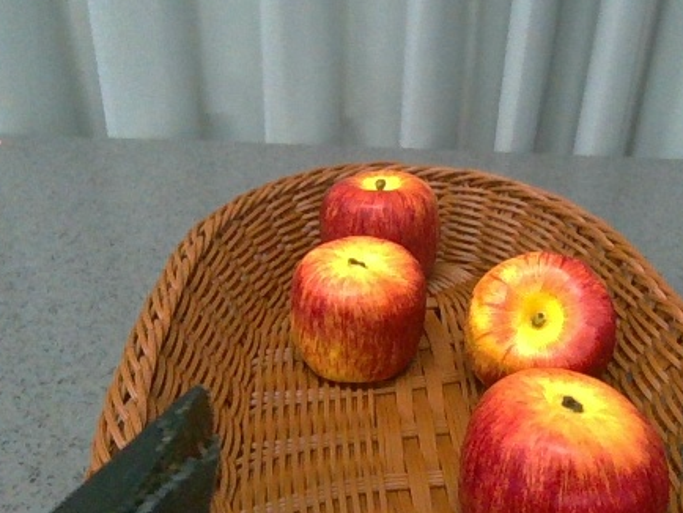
Question: The apple near (562, 460) — how much sideways and how much up or down to line up?
Answer: The sideways and vertical offset from the gripper's axis to the apple near (562, 460) is 4.7 cm to the right and 7.8 cm down.

Question: How far does the arm still need to advance before the fingertips are even with the apple near (562, 460)?
Answer: The forward distance from the fingertips along the gripper's pointing direction to the apple near (562, 460) is 5.7 cm.

